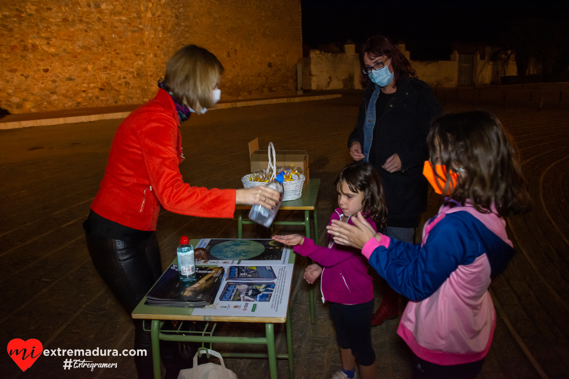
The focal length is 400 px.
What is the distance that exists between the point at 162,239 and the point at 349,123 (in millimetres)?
7355

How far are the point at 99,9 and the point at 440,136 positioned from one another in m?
13.6

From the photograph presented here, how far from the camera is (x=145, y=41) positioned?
43.9ft

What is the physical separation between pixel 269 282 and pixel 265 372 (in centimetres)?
80

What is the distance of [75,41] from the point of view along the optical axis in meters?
11.9

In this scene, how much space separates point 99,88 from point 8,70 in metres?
2.43

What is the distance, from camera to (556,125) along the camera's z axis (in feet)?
32.2

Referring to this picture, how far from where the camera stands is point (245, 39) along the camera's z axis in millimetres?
16609

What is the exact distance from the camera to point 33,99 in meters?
11.5

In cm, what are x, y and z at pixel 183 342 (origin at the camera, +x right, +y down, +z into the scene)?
(-52, 78, 205)

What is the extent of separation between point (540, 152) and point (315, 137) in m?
4.17

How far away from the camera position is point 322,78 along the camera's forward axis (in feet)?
85.5

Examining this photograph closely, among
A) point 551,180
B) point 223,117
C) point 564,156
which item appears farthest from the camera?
point 223,117

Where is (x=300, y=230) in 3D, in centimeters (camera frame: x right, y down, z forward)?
(17, 43, 420)

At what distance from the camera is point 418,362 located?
1466 millimetres

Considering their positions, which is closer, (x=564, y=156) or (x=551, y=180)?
(x=551, y=180)

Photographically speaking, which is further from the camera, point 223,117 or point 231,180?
point 223,117

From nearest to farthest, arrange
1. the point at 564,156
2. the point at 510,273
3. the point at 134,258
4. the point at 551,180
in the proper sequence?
1. the point at 134,258
2. the point at 510,273
3. the point at 551,180
4. the point at 564,156

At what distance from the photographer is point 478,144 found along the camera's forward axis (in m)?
1.21

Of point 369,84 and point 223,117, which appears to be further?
point 223,117

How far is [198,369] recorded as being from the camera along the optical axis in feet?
5.66

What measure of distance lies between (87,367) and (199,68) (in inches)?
71.3

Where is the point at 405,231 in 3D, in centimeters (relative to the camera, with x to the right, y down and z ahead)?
(75, 26, 249)
